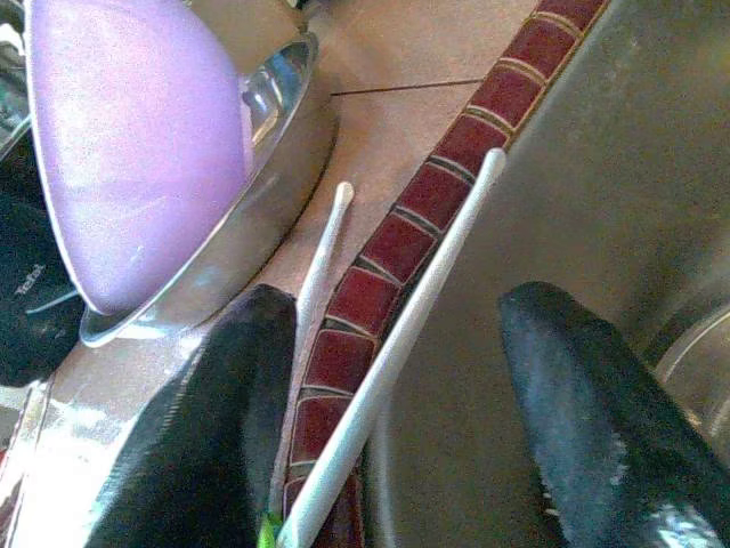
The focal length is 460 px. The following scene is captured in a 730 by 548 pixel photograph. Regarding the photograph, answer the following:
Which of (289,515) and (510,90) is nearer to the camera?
(289,515)

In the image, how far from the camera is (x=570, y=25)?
0.470 feet

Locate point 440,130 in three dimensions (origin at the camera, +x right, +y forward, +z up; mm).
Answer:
(24, 145, 44)

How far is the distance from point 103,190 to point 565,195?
0.513ft

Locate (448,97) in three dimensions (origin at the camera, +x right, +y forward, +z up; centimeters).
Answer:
(2.7, 15.0, 5.6)

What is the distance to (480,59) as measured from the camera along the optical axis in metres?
0.15

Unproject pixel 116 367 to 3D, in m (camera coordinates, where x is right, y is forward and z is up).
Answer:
(-0.136, 0.247, -0.054)

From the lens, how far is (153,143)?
0.531ft

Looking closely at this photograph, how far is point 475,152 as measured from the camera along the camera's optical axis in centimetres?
13.9

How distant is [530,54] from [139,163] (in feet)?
0.44

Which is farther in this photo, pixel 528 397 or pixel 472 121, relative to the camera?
pixel 472 121

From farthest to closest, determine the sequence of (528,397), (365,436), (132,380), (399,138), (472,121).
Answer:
(132,380)
(399,138)
(472,121)
(365,436)
(528,397)

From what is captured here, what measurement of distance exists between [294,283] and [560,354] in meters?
0.10

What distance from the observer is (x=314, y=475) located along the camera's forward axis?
0.10m

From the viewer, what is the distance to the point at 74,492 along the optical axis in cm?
20.4

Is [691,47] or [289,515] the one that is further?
[691,47]

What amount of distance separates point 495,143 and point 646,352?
11.4 centimetres

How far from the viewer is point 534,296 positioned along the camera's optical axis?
0.294 feet

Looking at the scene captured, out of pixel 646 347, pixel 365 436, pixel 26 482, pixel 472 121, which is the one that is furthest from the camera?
pixel 26 482

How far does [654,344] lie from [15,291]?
0.42 meters

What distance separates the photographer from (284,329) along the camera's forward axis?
0.09 meters

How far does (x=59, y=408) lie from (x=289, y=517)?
264 mm

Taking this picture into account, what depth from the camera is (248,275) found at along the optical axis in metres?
0.18
